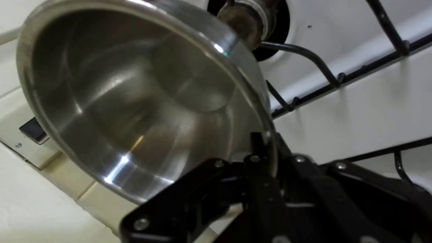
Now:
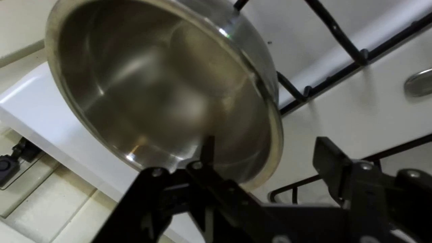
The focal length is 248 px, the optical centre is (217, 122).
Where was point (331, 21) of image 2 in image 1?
[380, 9]
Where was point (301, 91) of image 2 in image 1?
[336, 77]
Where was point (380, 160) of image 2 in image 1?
[401, 151]
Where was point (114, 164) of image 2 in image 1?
hidden
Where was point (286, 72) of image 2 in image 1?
[321, 58]
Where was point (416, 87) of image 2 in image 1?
out of view
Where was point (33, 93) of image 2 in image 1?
hidden
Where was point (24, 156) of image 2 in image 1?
hidden
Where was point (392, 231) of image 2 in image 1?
on the gripper
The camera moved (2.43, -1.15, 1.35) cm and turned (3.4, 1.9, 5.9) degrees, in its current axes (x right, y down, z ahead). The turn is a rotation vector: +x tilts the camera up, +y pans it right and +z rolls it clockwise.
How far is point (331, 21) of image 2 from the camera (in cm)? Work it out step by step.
Same point in image 1: (380, 9)
Lens distortion: small
With the camera's turn undone = (380, 9) rotated by (-3.4, -1.9, -5.9) degrees = (353, 13)
Disparity in x = 353 − 331 = 22 px
Pixels from centre = 353 − 217 = 136 px
Depth = (focal length × move right − pixels from centre × move ahead) / disparity = (248 × 2.43 − 136 × 1.35) / 22 = (602.64 − 183.6) / 22 = 419.04 / 22 = 19.0 cm
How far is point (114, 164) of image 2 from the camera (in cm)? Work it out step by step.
Same point in image 1: hidden, so can't triangulate
Estimated depth ≈ 32.2 cm
